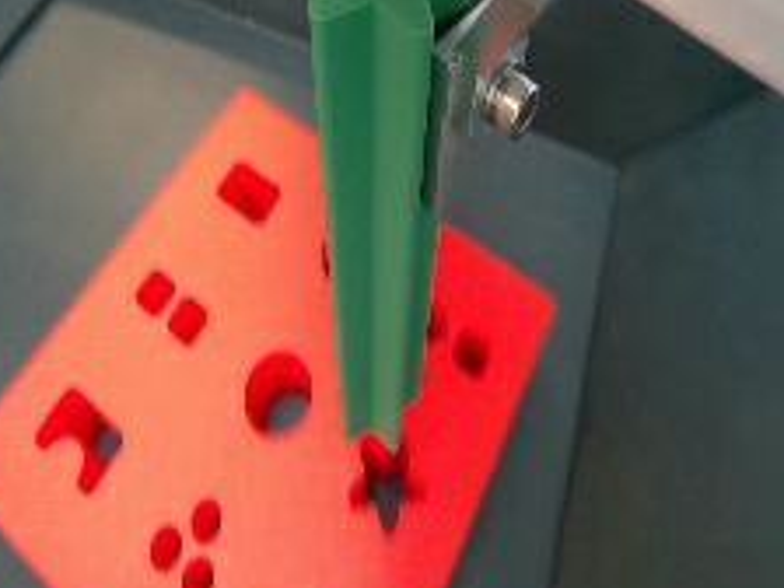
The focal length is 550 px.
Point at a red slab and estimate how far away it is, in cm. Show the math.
Position in the image: (134, 463)
Opposite edges: (74, 304), (452, 569)
Apparent size = √((452 − 74)² + (569 − 304)²) = 462 px
Actual size ≈ 23.0 cm
Distance from the camera = focal length × actual size / apparent size = 550 × 23.0 / 462 = 27.4 cm
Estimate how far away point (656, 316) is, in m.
0.323
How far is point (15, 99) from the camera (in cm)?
42.8
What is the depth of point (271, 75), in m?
0.439
